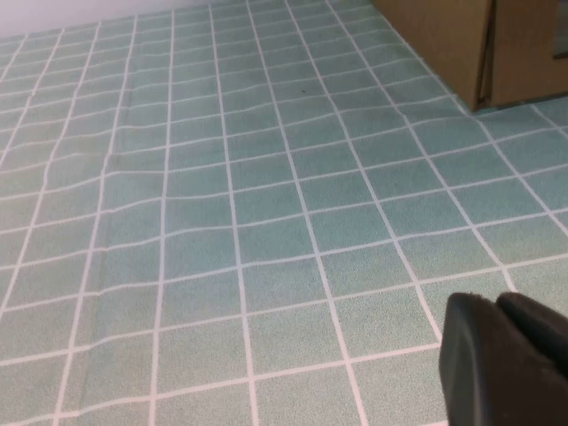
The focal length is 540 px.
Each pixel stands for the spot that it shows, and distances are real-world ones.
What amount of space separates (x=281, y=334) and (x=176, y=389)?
5.8 cm

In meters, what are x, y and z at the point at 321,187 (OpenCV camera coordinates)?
(0.029, -0.022, 0.361)

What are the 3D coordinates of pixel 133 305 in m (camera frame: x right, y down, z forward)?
(-0.081, 0.048, 0.301)

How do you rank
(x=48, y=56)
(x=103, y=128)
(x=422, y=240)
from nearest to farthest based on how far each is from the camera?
(x=422, y=240) → (x=103, y=128) → (x=48, y=56)

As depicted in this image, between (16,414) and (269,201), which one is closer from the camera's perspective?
(16,414)

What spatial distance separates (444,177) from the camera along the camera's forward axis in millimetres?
354

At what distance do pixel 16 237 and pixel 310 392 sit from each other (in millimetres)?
228

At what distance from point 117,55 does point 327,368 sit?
44.0cm

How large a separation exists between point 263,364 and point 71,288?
12.9cm

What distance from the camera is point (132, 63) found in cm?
54.8

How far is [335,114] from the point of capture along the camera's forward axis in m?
0.430

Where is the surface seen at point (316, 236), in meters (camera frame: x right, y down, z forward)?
(0.023, 0.010, 0.326)

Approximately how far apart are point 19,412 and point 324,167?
235 millimetres

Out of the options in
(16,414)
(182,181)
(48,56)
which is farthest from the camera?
(48,56)

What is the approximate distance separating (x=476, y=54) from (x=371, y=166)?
112mm

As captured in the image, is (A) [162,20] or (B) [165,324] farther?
(A) [162,20]

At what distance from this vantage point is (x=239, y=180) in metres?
0.378

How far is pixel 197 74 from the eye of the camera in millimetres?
513

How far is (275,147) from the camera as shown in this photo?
0.405m

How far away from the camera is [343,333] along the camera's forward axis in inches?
10.67

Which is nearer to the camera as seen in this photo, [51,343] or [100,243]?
[51,343]

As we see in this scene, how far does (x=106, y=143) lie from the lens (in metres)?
0.436

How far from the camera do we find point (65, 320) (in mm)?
298
